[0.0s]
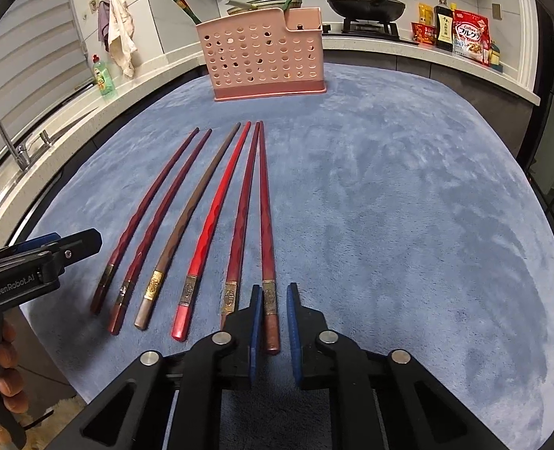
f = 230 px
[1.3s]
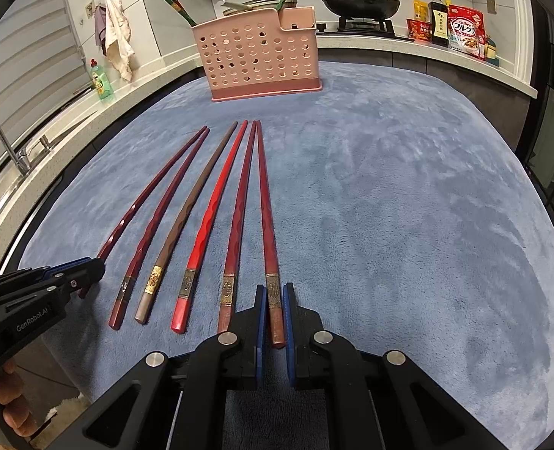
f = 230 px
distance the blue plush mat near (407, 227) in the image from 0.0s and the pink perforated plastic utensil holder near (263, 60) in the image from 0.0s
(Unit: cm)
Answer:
30.1 cm
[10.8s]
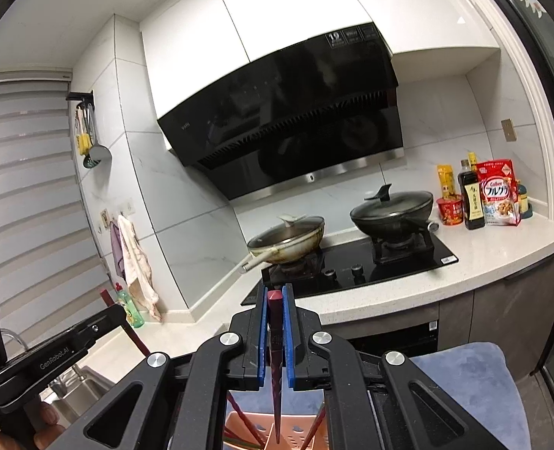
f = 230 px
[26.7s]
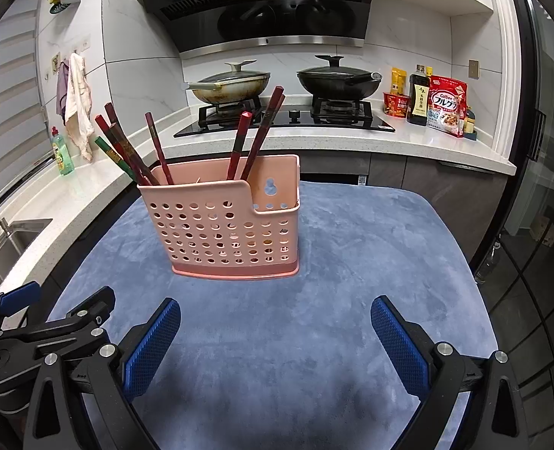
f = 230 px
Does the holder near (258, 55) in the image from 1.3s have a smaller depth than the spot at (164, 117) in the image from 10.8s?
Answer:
Yes
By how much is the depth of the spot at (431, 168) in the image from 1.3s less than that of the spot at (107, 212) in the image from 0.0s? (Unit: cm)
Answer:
2.7 cm
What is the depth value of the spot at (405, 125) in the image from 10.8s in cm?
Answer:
90.9 cm
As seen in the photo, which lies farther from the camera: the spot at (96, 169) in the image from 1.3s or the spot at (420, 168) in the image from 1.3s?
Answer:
The spot at (96, 169) in the image from 1.3s
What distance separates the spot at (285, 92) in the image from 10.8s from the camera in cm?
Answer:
70.2 cm
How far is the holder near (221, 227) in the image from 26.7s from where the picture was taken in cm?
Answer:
25.7 cm
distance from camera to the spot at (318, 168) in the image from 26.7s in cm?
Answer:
67.6 cm
